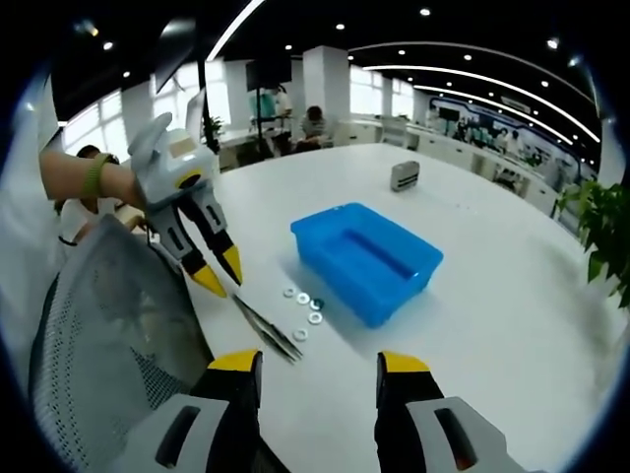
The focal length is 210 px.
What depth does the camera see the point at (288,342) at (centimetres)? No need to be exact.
19

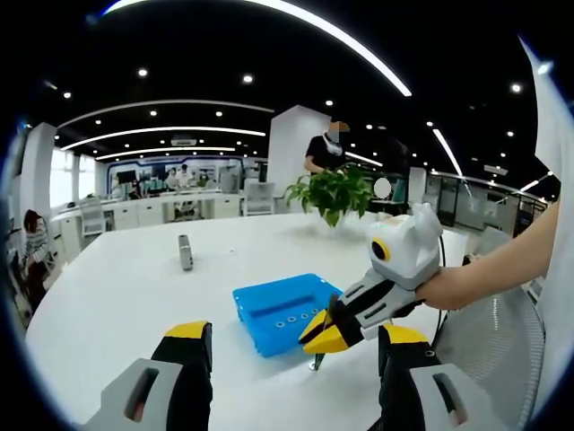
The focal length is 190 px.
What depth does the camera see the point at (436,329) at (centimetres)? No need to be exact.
25

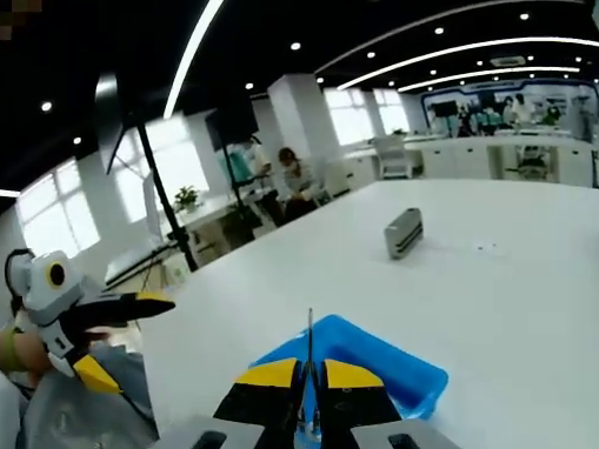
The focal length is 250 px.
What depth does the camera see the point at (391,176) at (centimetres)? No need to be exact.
288

